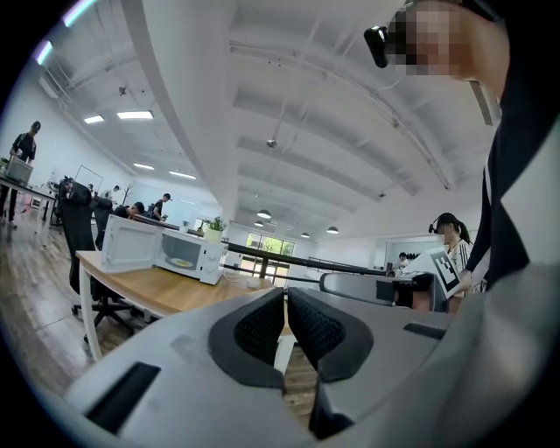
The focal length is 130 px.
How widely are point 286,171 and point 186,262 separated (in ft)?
13.18

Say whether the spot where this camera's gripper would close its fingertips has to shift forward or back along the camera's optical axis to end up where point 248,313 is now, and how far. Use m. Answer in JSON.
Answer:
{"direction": "back", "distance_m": 0.043}

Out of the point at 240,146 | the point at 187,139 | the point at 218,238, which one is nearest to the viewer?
the point at 218,238

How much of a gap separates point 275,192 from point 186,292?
16.803 feet

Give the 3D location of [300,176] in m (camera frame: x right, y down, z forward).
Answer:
(0.628, -1.601, 4.263)

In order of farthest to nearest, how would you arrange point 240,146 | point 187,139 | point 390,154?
point 240,146, point 390,154, point 187,139

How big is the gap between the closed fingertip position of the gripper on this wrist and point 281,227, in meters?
6.33

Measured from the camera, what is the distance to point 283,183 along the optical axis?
15.728ft

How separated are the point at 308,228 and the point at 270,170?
342.4 cm

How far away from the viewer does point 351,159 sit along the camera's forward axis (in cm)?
311.4

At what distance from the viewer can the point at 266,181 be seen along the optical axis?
4.78m

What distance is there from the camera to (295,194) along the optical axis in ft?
17.05

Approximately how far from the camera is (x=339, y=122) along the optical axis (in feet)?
7.05

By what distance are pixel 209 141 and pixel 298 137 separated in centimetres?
200.9

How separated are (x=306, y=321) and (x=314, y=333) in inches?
0.40

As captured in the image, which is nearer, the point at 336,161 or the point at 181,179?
the point at 336,161

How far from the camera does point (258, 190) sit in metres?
5.45

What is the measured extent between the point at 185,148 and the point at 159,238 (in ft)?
5.47

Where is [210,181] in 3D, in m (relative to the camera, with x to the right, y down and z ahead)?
(-1.650, -0.983, 2.768)

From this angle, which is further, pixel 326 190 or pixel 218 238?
pixel 326 190

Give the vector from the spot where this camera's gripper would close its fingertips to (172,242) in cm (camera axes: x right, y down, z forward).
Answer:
(-73.4, 7.2, 62.2)

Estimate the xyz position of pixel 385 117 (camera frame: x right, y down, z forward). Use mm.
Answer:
(1917, -1973, 1665)

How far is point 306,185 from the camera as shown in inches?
182.93

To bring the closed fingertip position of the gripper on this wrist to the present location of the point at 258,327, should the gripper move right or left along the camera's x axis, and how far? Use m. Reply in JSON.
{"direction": "left", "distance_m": 0.023}

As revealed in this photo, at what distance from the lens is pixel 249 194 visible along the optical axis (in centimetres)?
571.6

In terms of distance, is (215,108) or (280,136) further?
(280,136)

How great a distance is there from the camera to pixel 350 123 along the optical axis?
2.10m
